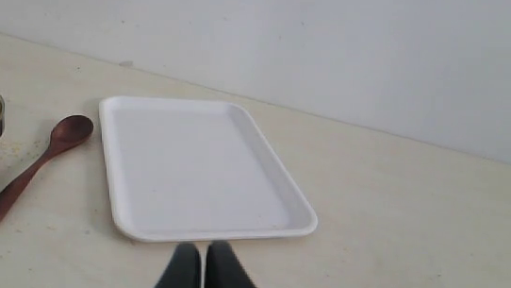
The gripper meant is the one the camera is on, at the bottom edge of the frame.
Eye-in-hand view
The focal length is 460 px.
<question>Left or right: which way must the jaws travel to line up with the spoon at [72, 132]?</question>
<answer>That's left.</answer>
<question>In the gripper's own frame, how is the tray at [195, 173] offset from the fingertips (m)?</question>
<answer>You'd move 0.008m left, 0.124m down and 0.356m forward.</answer>
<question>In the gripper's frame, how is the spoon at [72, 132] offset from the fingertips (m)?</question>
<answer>Go 0.141m left, 0.084m down and 0.376m forward.</answer>
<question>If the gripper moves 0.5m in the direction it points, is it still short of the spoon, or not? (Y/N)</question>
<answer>N</answer>
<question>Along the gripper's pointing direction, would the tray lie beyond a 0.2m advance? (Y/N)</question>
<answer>Y</answer>
